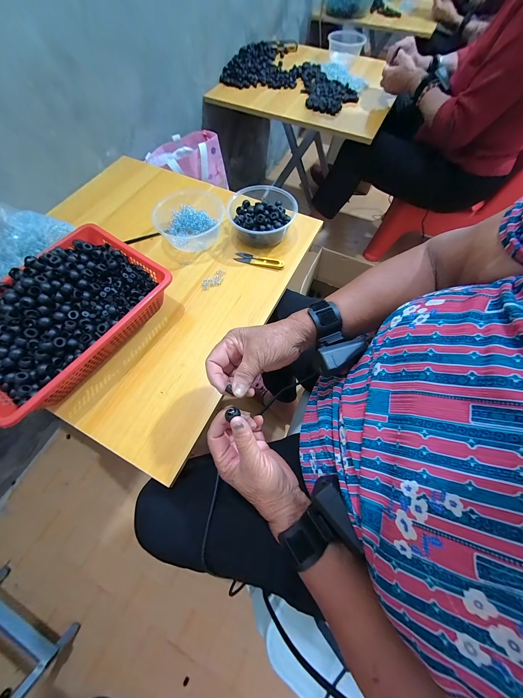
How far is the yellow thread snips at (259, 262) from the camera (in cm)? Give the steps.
Edges: (235, 256), (284, 266)
True size: about 10.5 cm
Apparent size = sqrt((284 - 235)^2 + (266 - 256)^2) = 50 px
Focal length: about 240 px
Distance from the camera = focal length * true size / apparent size = 240 * 10.5 / 50 = 50.4 cm
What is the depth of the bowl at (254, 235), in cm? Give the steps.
Edges: (227, 211), (298, 211)
True size: about 15.1 cm
Apparent size = 298 - 227 = 71 px
Distance from the camera = focal length * true size / apparent size = 240 * 15.1 / 71 = 51.0 cm
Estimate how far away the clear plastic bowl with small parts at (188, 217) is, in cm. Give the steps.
Edges: (151, 214), (224, 214)
True size: about 15.5 cm
Apparent size = 224 - 151 = 73 px
Distance from the camera = focal length * true size / apparent size = 240 * 15.5 / 73 = 51.0 cm
